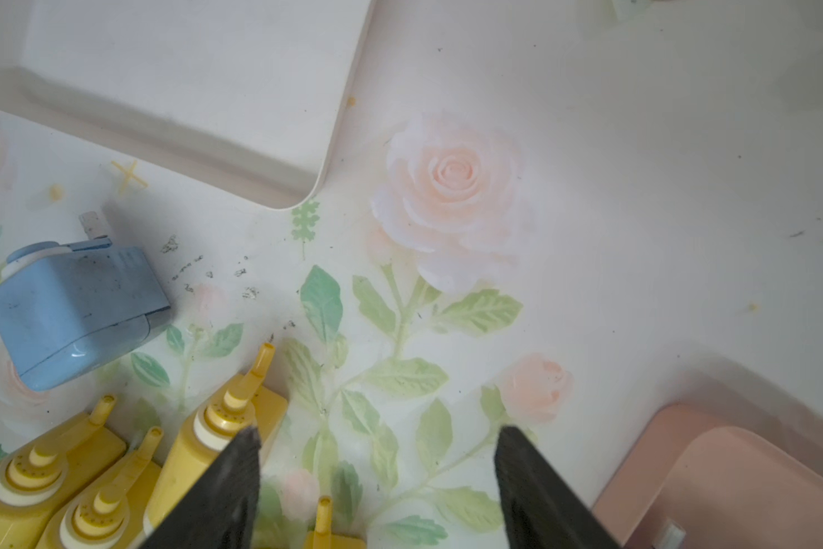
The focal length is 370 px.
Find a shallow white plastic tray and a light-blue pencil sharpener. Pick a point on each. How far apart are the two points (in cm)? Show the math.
Shallow white plastic tray: at (162, 18), depth ≈ 27.4 cm
Light-blue pencil sharpener: at (77, 301), depth ≈ 21.7 cm
Offset in the image plane ≈ 18.4 cm
Depth offset = 27.4 - 21.7 = 5.7 cm
Straight-line distance = √(offset in the image plane² + depth offset²) = √(18.4² + 5.7²) = 19.3 cm
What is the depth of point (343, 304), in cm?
27.4
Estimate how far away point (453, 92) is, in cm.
25.9
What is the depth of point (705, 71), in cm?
24.3
